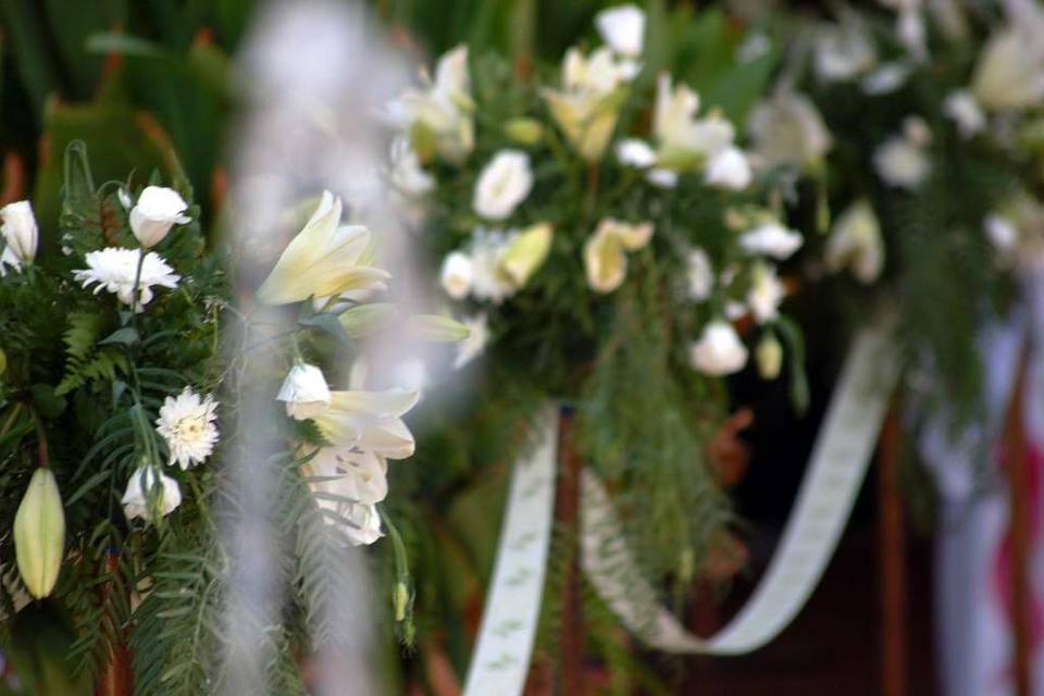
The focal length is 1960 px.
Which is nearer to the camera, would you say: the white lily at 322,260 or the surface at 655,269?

The white lily at 322,260.

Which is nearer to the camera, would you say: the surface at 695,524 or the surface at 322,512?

The surface at 322,512.

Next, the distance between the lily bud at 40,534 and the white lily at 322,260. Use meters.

0.32 metres.

